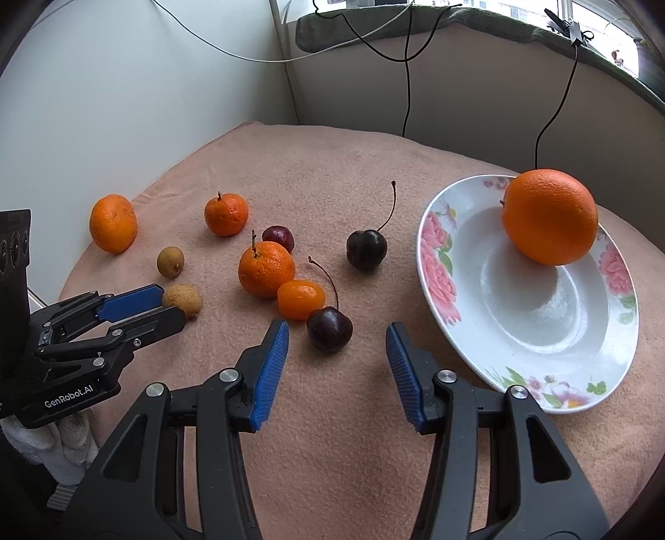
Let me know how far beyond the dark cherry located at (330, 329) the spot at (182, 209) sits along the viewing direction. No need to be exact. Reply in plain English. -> Relative to the camera, the spot at (182, 209) is deeper than the dark cherry located at (330, 329) by 13 centimetres.
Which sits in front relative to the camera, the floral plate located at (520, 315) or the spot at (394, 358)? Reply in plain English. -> Depth-wise, of the floral plate located at (520, 315) and the spot at (394, 358), the nearer is the spot at (394, 358).
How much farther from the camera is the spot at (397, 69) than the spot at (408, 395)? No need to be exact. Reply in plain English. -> Seen from the camera, the spot at (397, 69) lies further off than the spot at (408, 395) by about 24 centimetres.
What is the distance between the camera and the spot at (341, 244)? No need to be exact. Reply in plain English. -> The camera depth at the spot at (341, 244) is 19 centimetres.
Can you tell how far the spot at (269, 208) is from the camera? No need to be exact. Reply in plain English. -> From the lens, the spot at (269, 208) is about 23 centimetres away.
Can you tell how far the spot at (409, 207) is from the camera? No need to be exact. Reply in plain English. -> From the viewpoint of this photo, the spot at (409, 207) is 20 centimetres away.
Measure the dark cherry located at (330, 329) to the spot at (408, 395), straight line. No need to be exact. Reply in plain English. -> The 3D distance between the dark cherry located at (330, 329) and the spot at (408, 395) comes to 6 centimetres.
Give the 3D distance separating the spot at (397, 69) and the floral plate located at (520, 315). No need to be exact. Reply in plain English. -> As the crow flies, the spot at (397, 69) to the floral plate located at (520, 315) is 39 centimetres.
